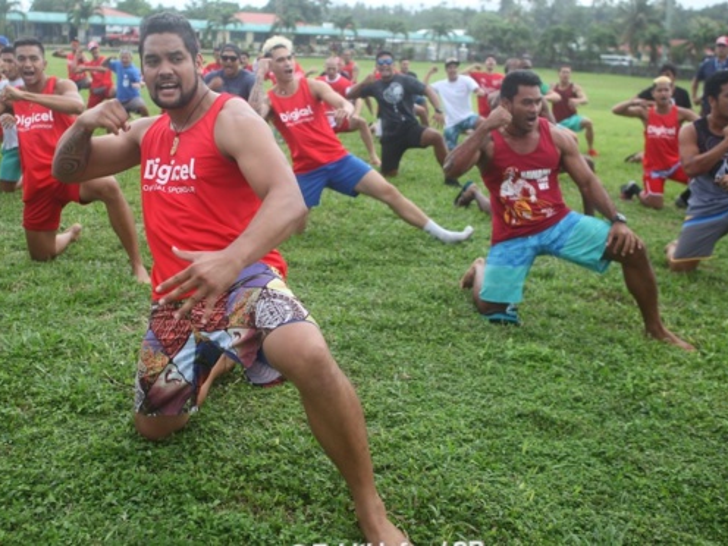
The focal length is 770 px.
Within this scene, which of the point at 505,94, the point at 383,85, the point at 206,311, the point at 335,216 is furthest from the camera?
the point at 383,85

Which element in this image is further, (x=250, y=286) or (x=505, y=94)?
(x=505, y=94)

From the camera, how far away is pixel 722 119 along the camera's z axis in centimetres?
651

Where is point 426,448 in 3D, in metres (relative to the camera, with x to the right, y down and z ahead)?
(0.31, 0.88, 3.85)

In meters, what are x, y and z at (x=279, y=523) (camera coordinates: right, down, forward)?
(-0.35, 1.05, 3.24)

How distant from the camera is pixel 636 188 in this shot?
10305 millimetres

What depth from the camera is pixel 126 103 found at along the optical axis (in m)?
15.0

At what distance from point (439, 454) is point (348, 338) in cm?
159

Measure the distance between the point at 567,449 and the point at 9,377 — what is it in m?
3.08

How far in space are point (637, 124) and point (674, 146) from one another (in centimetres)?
1172

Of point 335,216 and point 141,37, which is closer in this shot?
point 141,37

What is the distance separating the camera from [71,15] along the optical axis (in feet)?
241

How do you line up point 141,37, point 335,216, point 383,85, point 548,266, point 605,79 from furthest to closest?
point 605,79, point 383,85, point 335,216, point 548,266, point 141,37

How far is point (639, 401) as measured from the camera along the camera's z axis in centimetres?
442

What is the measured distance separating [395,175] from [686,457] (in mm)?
8241

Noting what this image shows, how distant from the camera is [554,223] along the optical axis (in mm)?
5538

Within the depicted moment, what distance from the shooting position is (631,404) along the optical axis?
439 cm

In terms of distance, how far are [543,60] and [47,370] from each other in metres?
65.7

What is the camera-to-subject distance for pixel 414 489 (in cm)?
346

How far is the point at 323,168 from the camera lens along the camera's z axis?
7578 mm

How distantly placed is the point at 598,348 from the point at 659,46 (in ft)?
222

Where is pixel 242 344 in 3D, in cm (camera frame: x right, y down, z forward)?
(-50, 29, 318)

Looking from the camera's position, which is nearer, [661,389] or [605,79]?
[661,389]
